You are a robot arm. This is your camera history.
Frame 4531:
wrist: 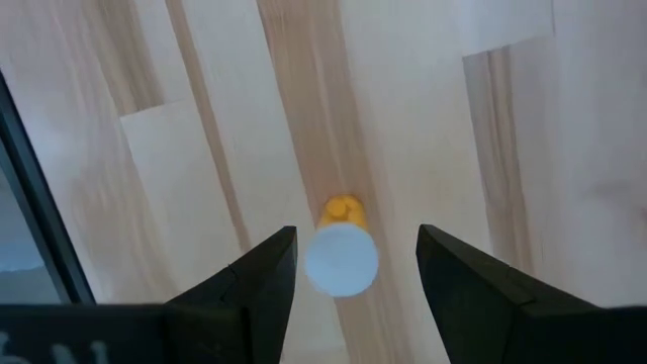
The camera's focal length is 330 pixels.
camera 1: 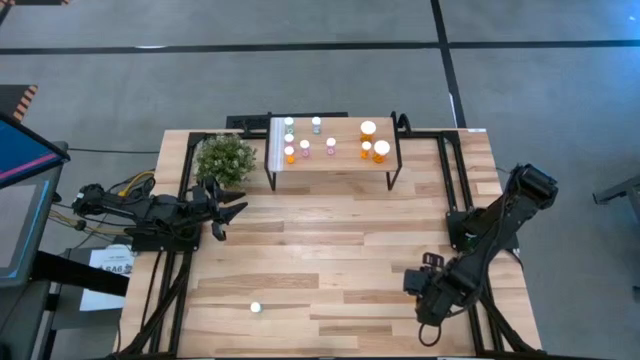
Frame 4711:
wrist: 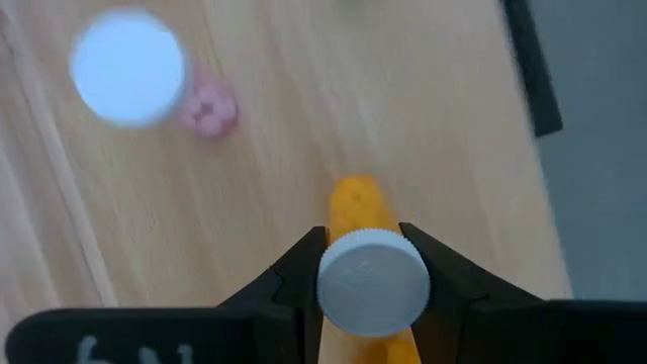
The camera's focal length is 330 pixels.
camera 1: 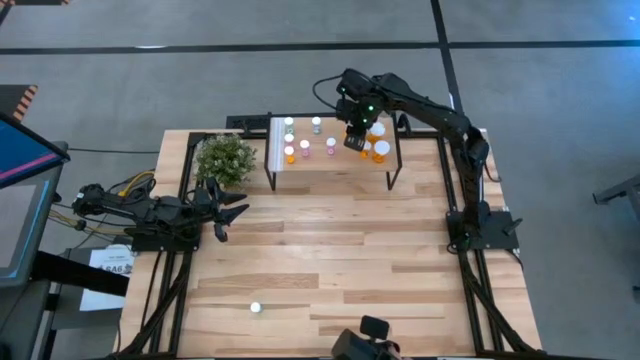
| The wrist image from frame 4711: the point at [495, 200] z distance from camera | 13.8 centimetres |
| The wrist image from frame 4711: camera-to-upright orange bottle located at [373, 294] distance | 7.3 centimetres |
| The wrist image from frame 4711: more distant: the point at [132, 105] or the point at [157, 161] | the point at [157, 161] |
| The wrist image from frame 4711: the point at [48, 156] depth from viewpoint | 27.5 centimetres |
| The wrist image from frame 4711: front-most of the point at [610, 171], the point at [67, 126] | the point at [67, 126] |
